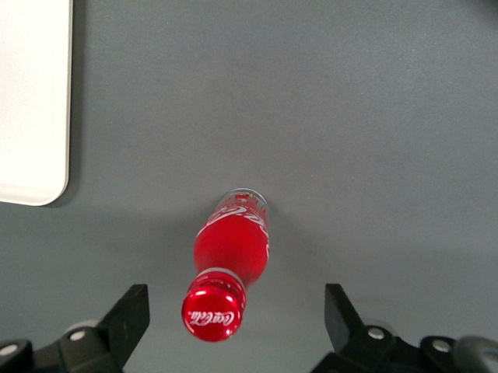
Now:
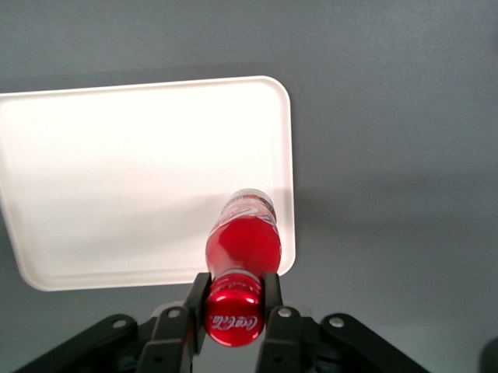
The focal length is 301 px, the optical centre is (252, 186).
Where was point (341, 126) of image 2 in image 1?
[140, 14]
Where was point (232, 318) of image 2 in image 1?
moved
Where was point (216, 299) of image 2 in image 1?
moved
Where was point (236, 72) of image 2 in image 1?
out of view
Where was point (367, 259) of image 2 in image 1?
[168, 219]
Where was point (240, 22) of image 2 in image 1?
out of view
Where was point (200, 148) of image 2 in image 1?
out of view
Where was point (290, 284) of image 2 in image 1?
[61, 235]
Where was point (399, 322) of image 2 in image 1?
hidden
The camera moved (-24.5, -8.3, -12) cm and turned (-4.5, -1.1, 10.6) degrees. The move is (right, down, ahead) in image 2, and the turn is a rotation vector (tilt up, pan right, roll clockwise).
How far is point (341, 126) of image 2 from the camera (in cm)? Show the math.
In image 1: (140, 14)
Lens distortion: small
With the camera's turn undone = (140, 14) rotated by (4.5, 1.1, -10.6) degrees = (108, 7)
Parallax in x = 108 - 341 = -233 px
Pixels from centre = 108 - 252 = -144 px
Depth = (focal length * move right - pixels from centre * move ahead) / parallax = (301 * (-24.5) - (-144) * (-12)) / (-233) = (-7374.5 - 1728) / (-233) = -9102.5 / (-233) = 39.1 cm
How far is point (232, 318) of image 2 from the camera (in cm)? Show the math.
In image 1: it moved, so can't triangulate
Estimated depth ~ 12.3 cm
